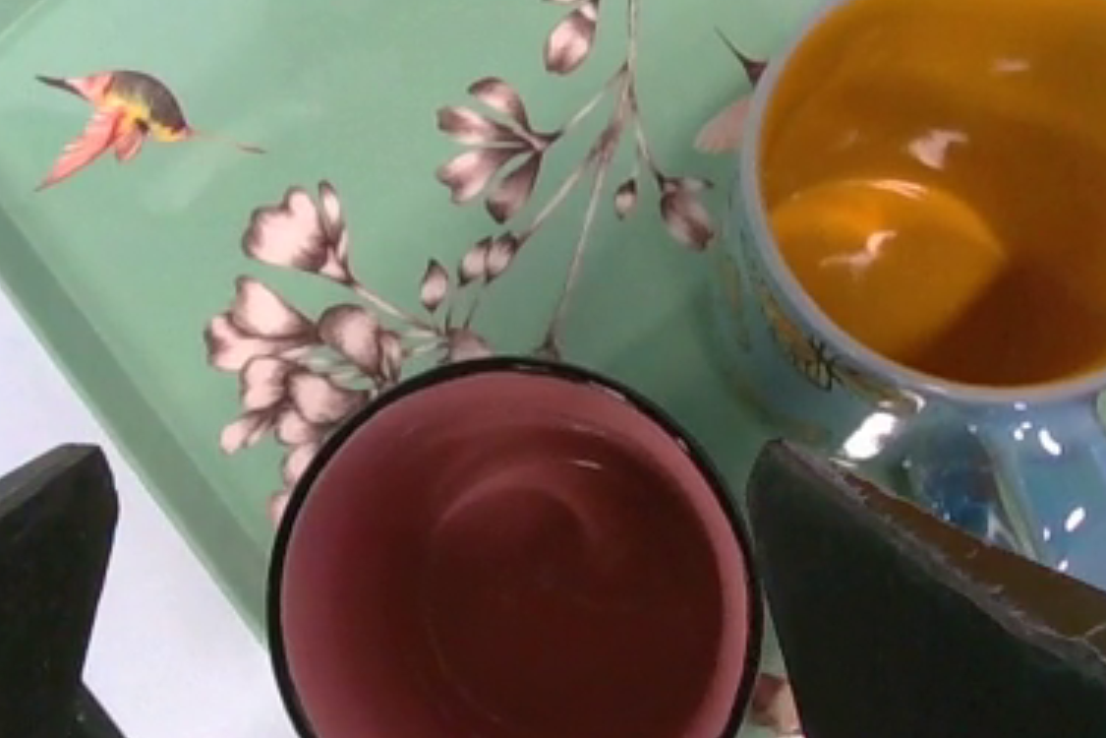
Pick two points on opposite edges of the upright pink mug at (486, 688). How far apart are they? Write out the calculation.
Actual span: about 8.0 cm
Opposite edges: (274, 659), (738, 723)
Apparent span = sqrt((738 - 274)^2 + (723 - 659)^2) = 468 px
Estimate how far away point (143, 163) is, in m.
0.365
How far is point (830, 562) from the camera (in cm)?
12.3
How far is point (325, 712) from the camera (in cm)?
20.9
